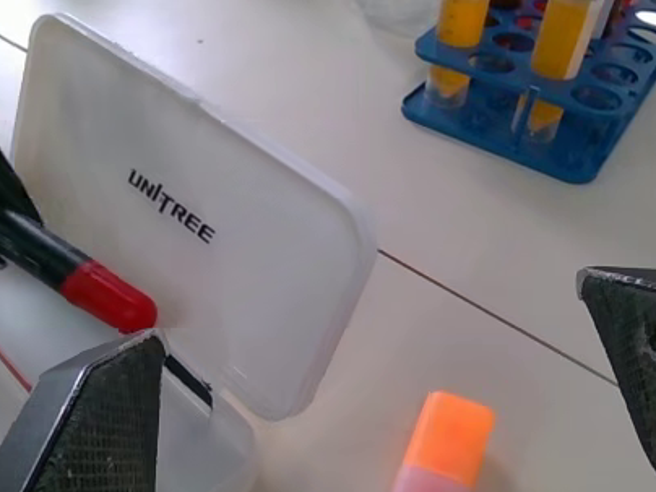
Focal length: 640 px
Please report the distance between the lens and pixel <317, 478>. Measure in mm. 230 mm
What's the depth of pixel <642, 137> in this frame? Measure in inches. 18.2 in
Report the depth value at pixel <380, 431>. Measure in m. 0.250 m
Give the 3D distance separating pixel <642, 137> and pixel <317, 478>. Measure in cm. 36.2 cm
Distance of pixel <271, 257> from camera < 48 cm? yep
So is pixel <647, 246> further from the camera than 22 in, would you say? nope
